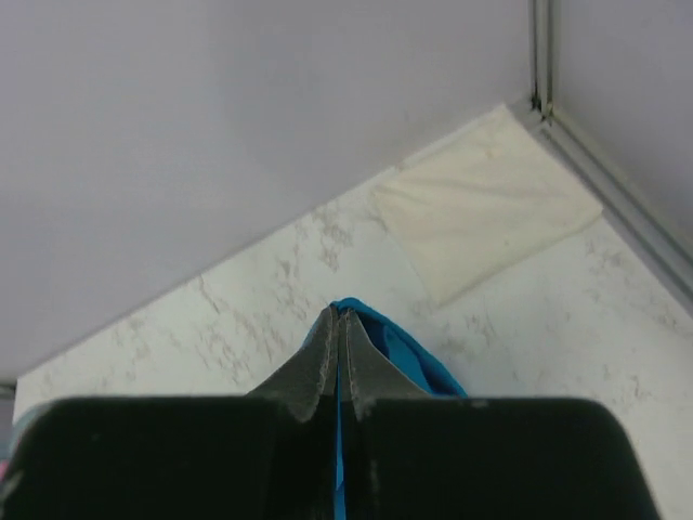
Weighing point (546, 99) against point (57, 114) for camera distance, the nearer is point (57, 114).
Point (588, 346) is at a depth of 50 cm.
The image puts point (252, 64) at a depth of 52 cm.
